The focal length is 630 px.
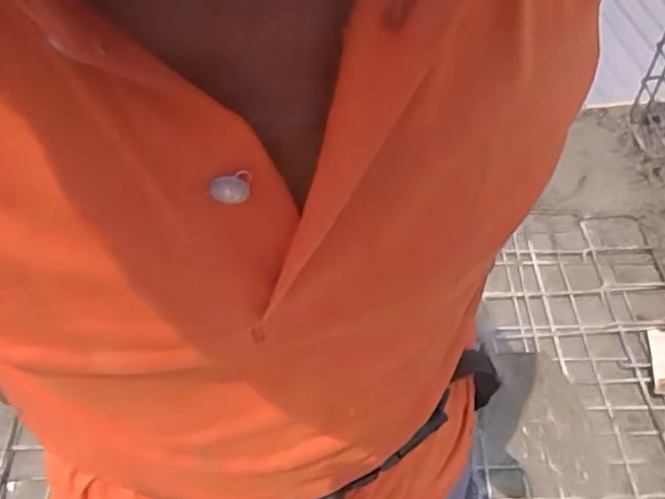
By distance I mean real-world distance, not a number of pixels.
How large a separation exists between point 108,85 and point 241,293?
79mm

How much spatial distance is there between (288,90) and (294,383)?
0.416 ft

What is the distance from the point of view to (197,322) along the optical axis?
208mm

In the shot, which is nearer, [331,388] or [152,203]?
[152,203]

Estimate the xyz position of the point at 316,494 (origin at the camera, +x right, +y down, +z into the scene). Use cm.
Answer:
(-0.9, 13.5, 34.2)

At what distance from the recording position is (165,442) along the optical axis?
0.895ft

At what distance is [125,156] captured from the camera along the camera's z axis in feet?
0.54

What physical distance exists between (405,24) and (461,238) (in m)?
0.10

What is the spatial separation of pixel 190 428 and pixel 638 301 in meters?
1.49

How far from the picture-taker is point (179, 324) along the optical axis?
0.21 m

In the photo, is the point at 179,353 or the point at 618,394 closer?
the point at 179,353

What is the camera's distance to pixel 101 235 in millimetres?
178

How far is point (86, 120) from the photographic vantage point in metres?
0.16

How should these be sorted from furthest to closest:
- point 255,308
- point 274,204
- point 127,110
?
1. point 255,308
2. point 274,204
3. point 127,110

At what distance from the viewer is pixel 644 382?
1.36m

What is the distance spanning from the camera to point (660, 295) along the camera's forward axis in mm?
1517

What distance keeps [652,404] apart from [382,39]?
1.40 metres

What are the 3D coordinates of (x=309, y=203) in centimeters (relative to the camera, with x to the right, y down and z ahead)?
(-0.7, -1.3, 17.8)

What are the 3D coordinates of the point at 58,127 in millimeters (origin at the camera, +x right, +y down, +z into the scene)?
(-70, -31, 158)

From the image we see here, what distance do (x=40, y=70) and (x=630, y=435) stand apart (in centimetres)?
139.6

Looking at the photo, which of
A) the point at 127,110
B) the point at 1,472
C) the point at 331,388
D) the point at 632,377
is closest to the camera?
the point at 127,110

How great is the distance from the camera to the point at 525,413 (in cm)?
54.3

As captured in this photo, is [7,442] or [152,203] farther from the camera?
[7,442]
